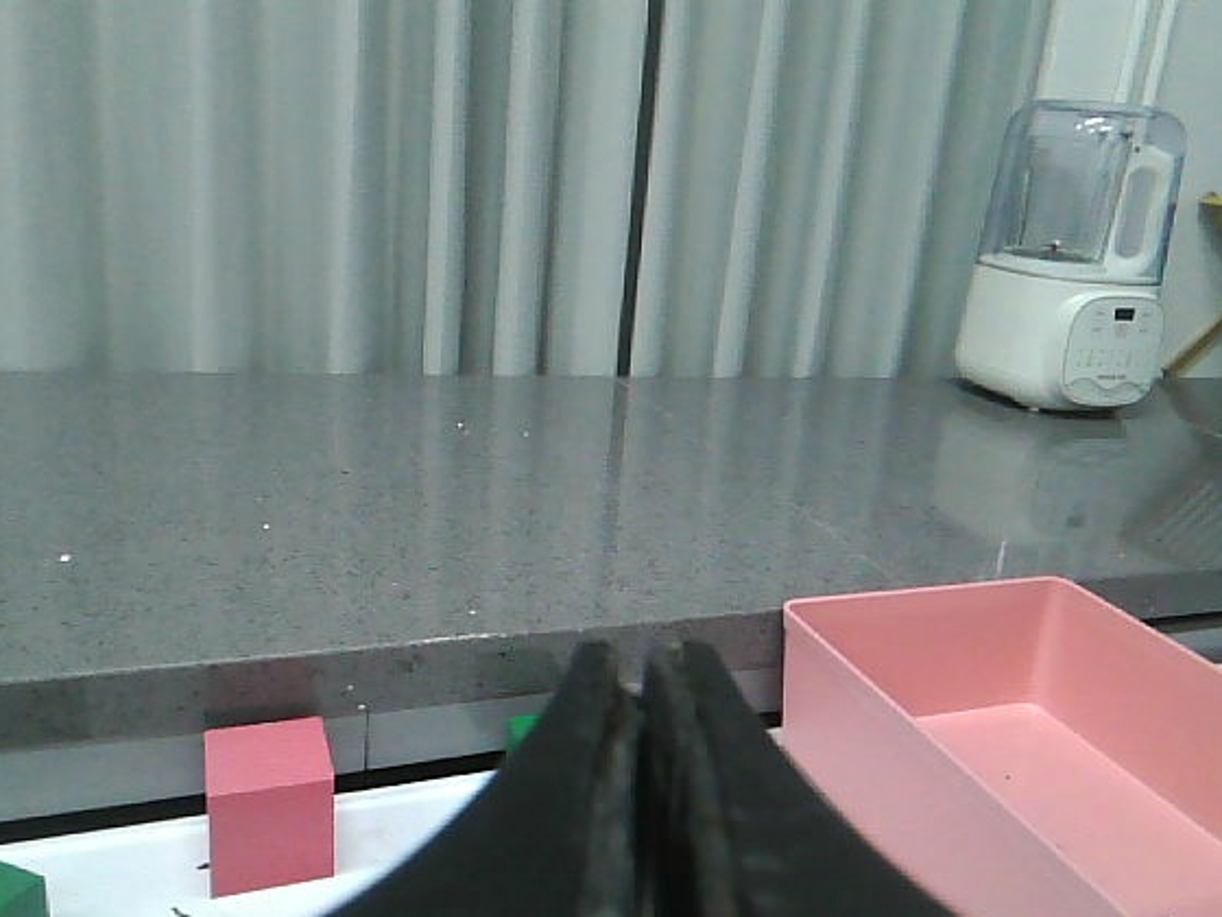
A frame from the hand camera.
what is distance of the larger pink cube @ 269,773 to the camera
(Unit: m) Just the number.
0.537
I'm wondering how far the pink bin @ 1107,802 is from the larger pink cube @ 269,773. (Unit: m) Just the number.
0.510
Please report the distance between the lens and the pink bin @ 1107,802. (Unit: m) Just the number.
0.692
What does the larger pink cube @ 269,773 measure lengthwise? (Unit: m) Just the number.
0.080
